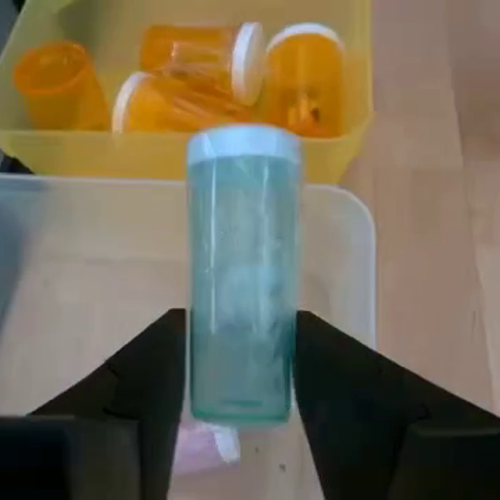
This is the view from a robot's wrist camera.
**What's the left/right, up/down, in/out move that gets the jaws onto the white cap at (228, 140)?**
Shift 0.4 centimetres left, 4.6 centimetres up and 0.1 centimetres back.

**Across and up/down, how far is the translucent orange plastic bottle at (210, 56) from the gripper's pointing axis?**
To center the translucent orange plastic bottle at (210, 56) on the tool axis, the gripper moves 0.5 centimetres left and 7.4 centimetres up.

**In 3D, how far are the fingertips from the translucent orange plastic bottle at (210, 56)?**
That's about 19.6 centimetres.

